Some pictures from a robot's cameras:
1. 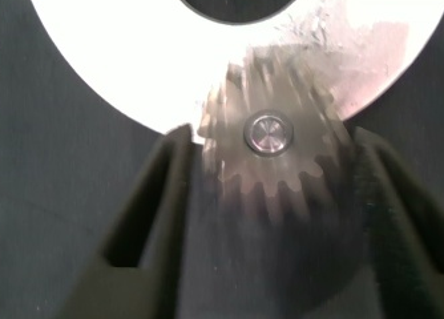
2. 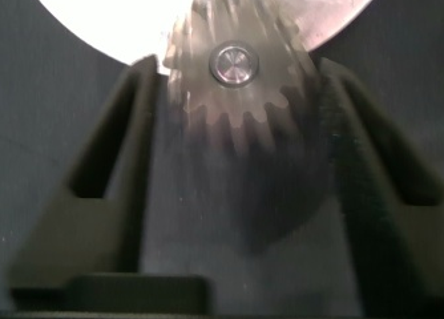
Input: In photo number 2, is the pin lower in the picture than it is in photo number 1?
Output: No
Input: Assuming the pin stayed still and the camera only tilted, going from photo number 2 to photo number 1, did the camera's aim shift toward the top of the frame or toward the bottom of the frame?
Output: Toward the top of the frame
